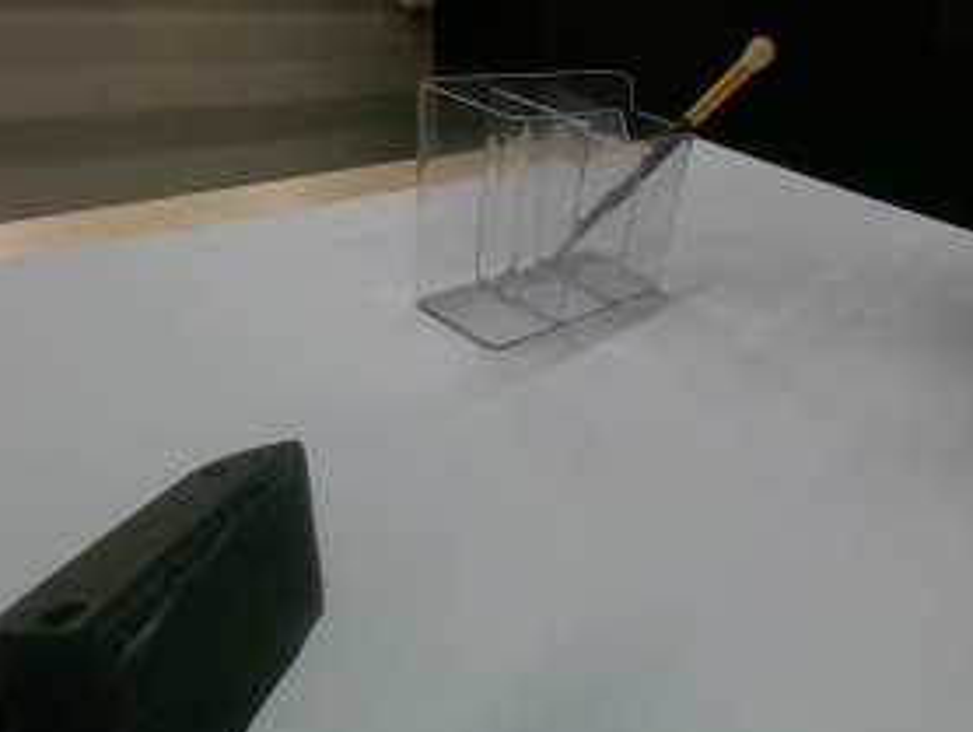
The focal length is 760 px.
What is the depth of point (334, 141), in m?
1.71
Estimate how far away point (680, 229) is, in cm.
50.4
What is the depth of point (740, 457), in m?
0.30
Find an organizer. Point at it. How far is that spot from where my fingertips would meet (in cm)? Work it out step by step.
Where the fingertips would meet: pixel (663, 471), depth ≈ 11.4 cm
Organizer: pixel (551, 166), depth ≈ 30.7 cm
Ahead = object depth - fingertip depth = 30.7 - 11.4 = 19.3 cm
Right of the fingertips ≈ -2.9 cm
Down from the fingertips ≈ -11.0 cm
Total distance = √(ahead² + right² + down²) = √(19.3² + (-2.9)² + (-11.0)²) = 22.4 cm
